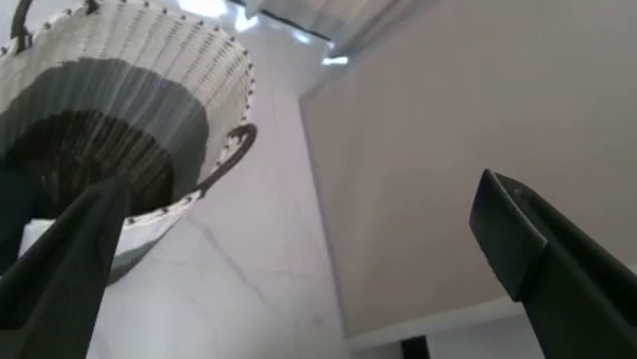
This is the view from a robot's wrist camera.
| point (392,10) camera distance (millimetres) | 1700 |
| lens-to-point (195,120) distance (millimetres) | 913 |
| less depth (point (25,215) vs point (49,143)) | point (25,215) |
| camera range to point (201,74) (millimetres) | 867 |
